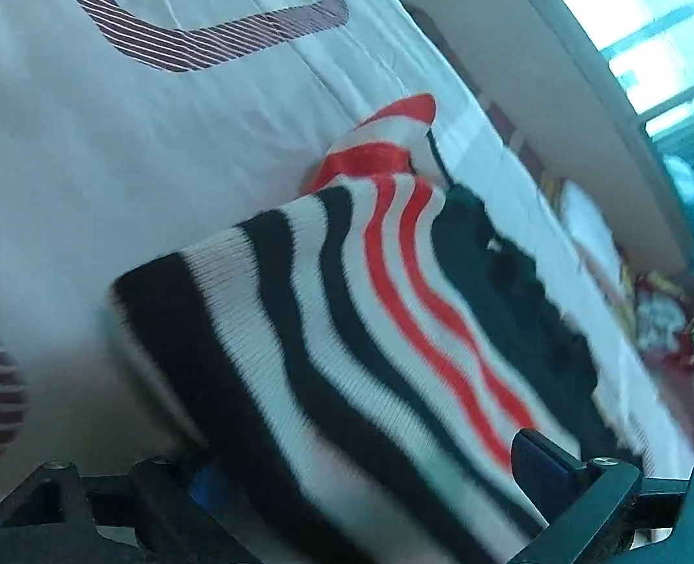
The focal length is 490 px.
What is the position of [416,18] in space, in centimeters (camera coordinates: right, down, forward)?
(22.3, -92.9, 151.4)

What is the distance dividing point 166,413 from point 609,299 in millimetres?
1421

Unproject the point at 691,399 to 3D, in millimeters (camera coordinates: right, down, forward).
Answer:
(1156, 379, 1299)

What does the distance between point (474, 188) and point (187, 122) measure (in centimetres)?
21.3

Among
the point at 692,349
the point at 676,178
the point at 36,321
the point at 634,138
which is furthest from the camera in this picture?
the point at 676,178

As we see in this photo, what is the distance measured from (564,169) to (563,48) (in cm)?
49.2

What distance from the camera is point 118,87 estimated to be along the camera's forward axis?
0.14 metres

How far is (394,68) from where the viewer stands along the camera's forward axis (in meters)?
0.31

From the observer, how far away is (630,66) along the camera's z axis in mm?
1621

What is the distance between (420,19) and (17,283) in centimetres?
175.4

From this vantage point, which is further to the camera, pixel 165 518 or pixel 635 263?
pixel 635 263

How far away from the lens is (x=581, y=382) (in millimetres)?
312

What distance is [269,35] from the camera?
216 millimetres

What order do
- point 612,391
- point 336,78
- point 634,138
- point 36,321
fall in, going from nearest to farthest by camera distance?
1. point 36,321
2. point 336,78
3. point 612,391
4. point 634,138

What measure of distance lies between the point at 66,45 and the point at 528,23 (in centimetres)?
183.1

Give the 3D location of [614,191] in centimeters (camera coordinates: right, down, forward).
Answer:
(108.2, -39.0, 175.1)

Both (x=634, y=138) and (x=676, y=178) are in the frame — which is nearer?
(x=634, y=138)

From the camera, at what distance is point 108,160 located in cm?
12.7

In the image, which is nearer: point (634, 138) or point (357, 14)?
point (357, 14)

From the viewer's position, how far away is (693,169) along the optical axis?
263.1 centimetres

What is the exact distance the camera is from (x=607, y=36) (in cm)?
160.7

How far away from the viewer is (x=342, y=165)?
195mm

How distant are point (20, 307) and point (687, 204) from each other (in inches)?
100.02
